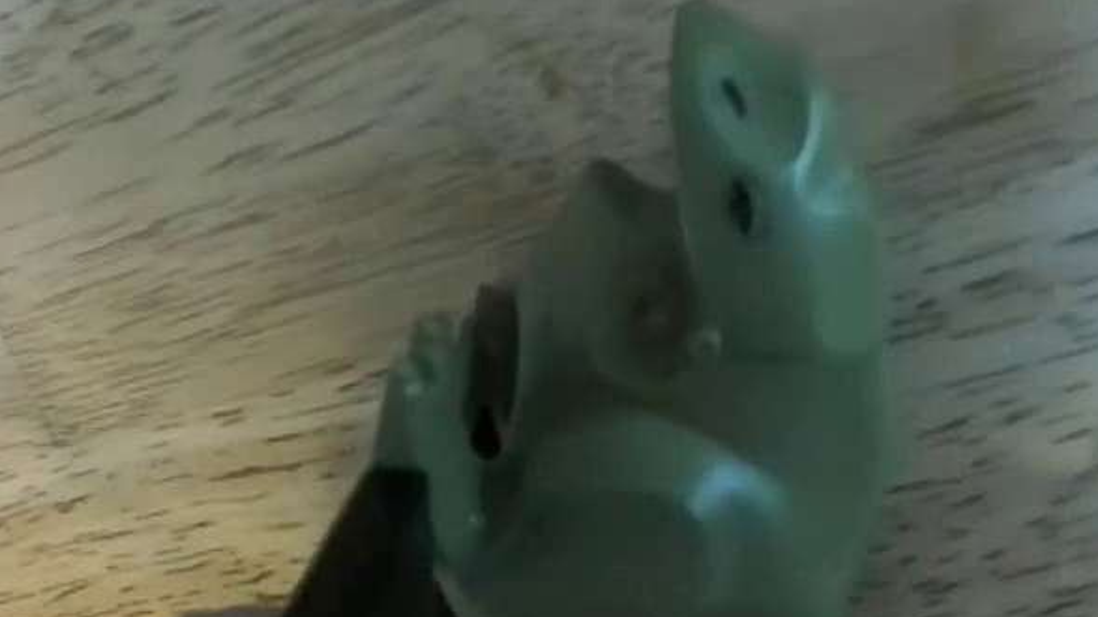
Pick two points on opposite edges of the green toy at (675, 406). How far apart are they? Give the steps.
Actual size ≈ 5.3 cm
Edges: (469, 317), (880, 495)
Size in pixels = sqrt((880 - 469)^2 + (495 - 317)^2) = 448 px
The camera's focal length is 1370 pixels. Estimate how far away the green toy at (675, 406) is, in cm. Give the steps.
Depth = focal length * actual size / size in pixels = 1370 * 5.3 / 448 = 16.2 cm
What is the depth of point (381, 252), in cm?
19.7
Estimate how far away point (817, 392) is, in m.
0.152
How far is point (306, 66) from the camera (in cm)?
19.1
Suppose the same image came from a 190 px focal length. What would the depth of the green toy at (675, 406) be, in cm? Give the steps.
Depth = focal length * actual size / size in pixels = 190 * 5.3 / 448 = 2.2 cm
